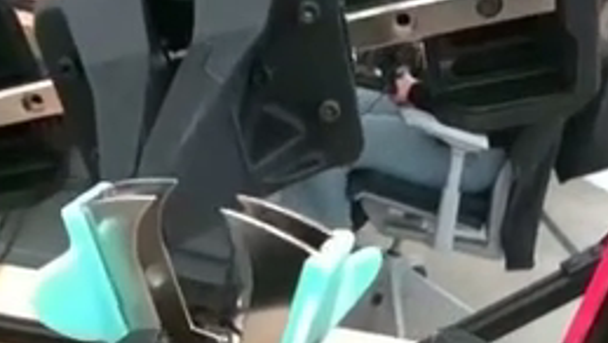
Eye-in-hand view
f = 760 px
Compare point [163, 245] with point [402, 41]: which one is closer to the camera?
Point [163, 245].
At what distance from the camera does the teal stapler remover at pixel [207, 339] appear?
About 4.9 inches.
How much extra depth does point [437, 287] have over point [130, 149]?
About 96.4 inches.
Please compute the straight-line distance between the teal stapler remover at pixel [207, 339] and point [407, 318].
About 92.3 inches.
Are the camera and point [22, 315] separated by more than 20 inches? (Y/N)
Y.
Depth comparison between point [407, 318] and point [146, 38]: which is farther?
Point [407, 318].
